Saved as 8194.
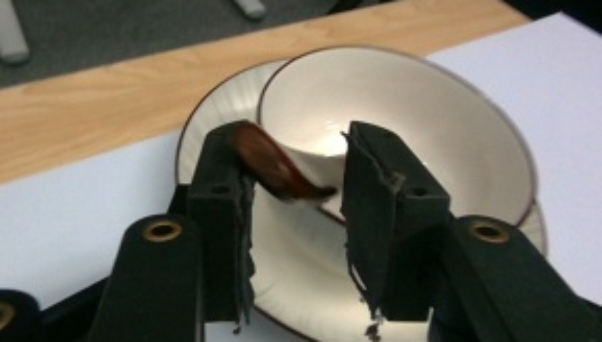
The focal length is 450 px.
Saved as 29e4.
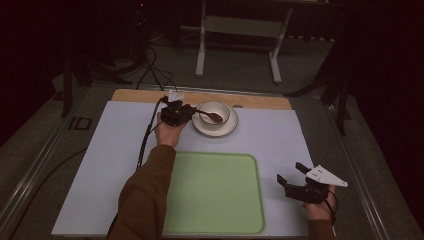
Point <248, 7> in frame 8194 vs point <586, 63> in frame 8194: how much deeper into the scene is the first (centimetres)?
107.2 centimeters.
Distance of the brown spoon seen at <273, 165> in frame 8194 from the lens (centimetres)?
9.1 centimeters.
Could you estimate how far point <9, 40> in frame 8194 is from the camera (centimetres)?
113.6 centimeters.
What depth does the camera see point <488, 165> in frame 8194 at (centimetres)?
21.0 centimeters.
